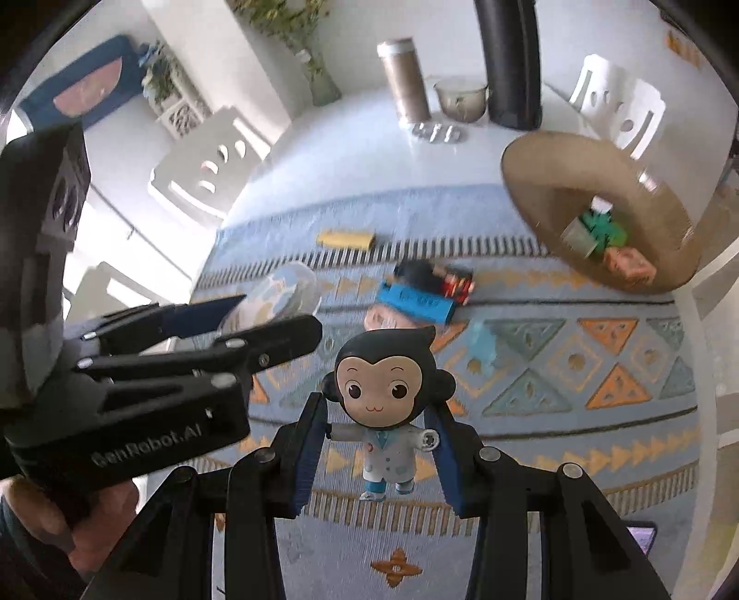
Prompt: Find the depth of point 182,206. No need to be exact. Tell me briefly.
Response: I'd say 0.52 m.

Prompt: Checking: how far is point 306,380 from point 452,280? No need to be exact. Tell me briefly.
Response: Roughly 0.17 m in a straight line.

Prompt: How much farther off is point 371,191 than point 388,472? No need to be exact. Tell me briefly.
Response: Something like 0.28 m.

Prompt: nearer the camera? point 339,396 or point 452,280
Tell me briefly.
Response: Pretty sure it's point 339,396.

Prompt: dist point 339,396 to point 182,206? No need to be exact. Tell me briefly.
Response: That's roughly 0.68 m.

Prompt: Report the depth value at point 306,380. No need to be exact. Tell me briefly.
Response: The depth is 0.28 m.

